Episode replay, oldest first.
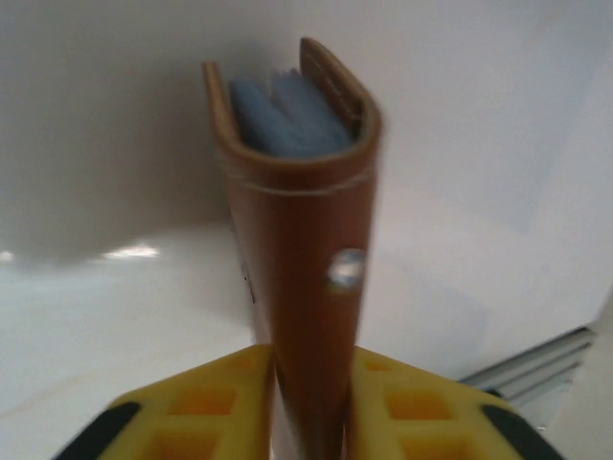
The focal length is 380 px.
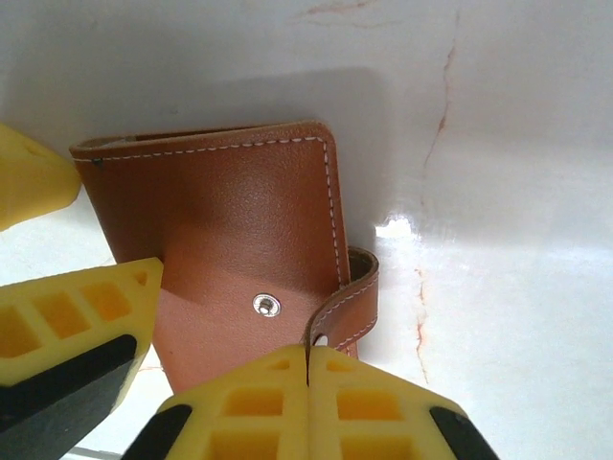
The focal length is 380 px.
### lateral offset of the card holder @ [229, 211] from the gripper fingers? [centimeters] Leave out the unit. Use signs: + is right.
-2.2

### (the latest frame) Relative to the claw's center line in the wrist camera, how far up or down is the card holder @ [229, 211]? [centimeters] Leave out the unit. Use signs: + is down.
-3.2

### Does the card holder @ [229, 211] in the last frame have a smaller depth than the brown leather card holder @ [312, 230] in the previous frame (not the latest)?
No.

